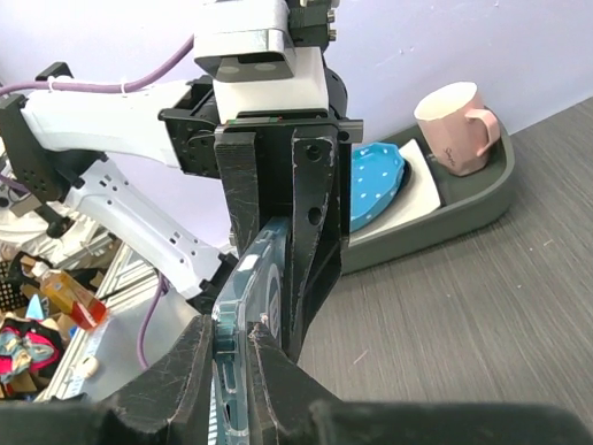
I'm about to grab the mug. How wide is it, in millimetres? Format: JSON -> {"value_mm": 88}
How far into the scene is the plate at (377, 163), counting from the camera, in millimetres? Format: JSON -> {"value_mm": 703}
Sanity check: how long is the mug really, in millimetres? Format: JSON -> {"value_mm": 124}
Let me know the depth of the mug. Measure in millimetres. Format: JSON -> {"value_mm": 590}
